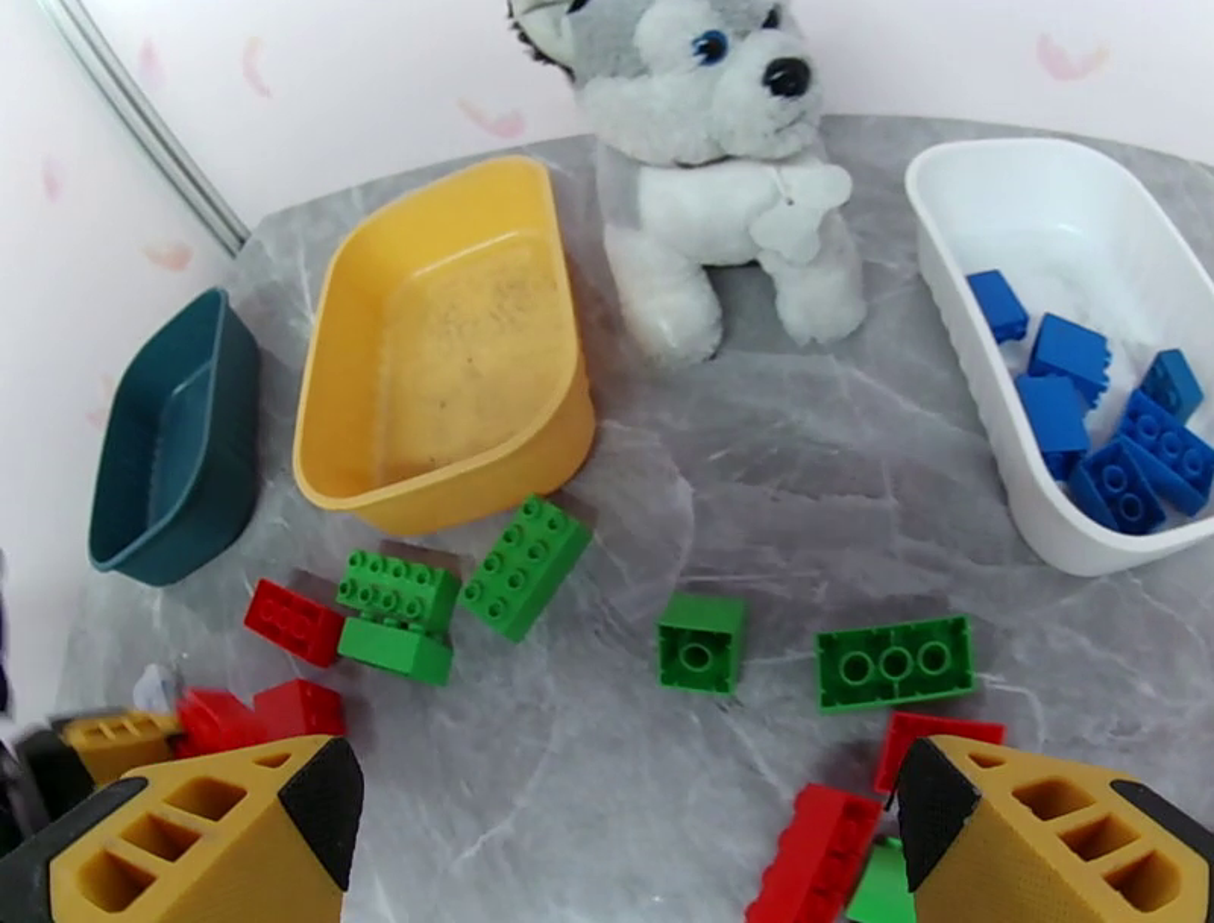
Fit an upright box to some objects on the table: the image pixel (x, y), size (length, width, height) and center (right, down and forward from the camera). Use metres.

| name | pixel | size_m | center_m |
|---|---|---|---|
| yellow plastic bin | [446, 384] | [0.247, 0.162, 0.065] | [-0.094, -0.076, 0.365] |

